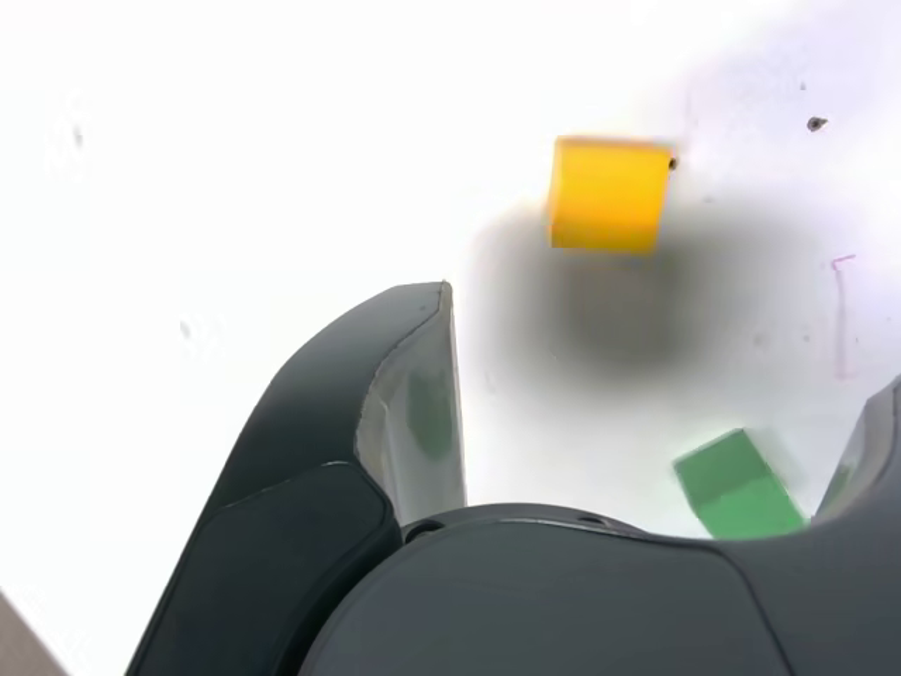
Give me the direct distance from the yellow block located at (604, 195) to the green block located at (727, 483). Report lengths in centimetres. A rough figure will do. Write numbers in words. sixteen centimetres
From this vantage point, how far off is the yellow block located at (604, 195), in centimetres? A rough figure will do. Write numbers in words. twenty-one centimetres
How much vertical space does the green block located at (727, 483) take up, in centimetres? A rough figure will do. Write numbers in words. four centimetres
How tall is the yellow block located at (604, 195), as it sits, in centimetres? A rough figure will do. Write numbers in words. four centimetres
